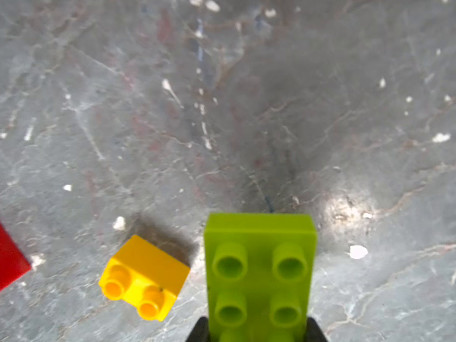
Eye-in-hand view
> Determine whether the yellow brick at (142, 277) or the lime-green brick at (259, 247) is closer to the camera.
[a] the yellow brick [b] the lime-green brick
[b]
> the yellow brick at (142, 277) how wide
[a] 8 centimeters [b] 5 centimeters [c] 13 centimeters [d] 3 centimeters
[d]
